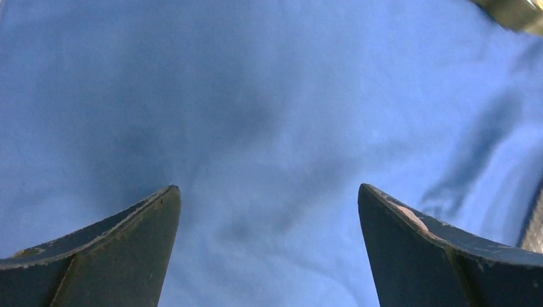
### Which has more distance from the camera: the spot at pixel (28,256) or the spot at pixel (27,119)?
The spot at pixel (27,119).

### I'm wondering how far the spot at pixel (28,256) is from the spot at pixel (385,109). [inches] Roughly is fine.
7 inches.

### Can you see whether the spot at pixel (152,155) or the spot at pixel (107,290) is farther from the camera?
The spot at pixel (152,155).

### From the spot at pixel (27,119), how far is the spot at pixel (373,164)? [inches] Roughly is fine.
7 inches.

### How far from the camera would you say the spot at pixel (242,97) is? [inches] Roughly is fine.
6 inches.

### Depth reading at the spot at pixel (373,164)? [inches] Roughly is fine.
8 inches.

